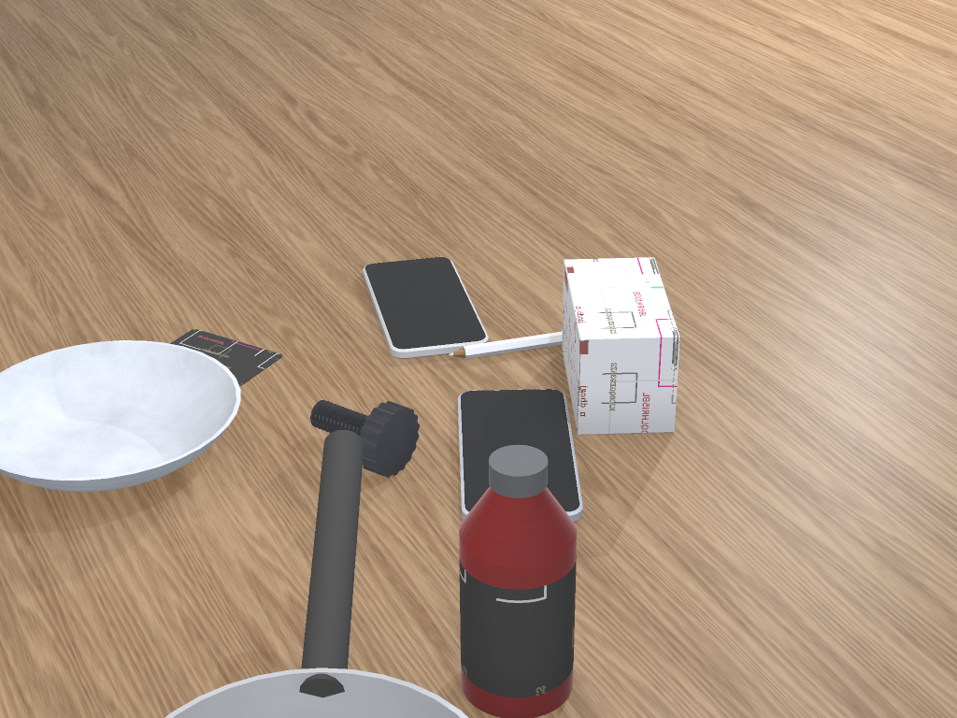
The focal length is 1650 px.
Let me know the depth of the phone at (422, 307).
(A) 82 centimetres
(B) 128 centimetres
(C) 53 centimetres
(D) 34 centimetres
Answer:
B
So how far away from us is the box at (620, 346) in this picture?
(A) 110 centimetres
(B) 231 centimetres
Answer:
A
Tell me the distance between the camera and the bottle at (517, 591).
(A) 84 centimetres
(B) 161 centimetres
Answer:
A
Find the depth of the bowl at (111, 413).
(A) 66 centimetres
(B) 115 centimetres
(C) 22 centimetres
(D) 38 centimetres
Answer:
B
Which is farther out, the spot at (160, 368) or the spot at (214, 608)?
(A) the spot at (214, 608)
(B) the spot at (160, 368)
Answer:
B
